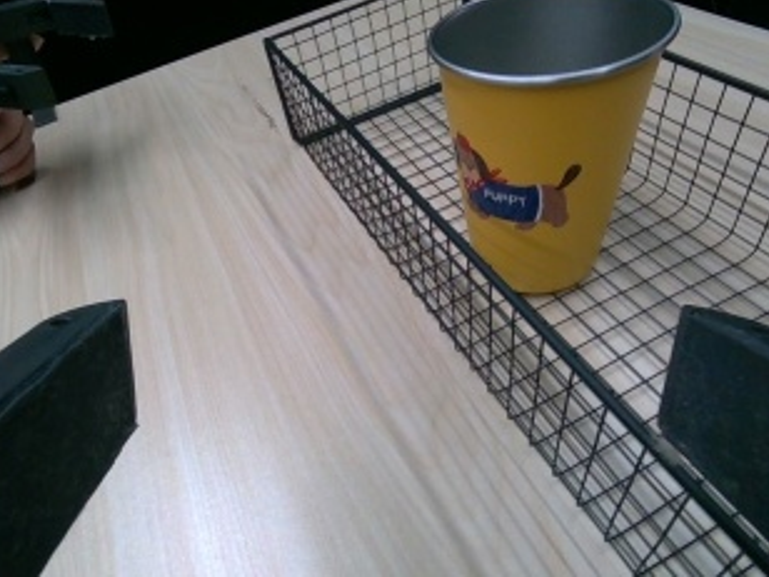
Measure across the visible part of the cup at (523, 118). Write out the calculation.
Real span ≈ 7.4 cm
Edges: (443, 90), (629, 157)
Span in pixels = √((629 − 443)² + (157 − 90)²) = 198 px
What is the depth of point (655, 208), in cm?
28.1
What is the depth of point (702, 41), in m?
0.39
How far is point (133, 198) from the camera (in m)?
0.39
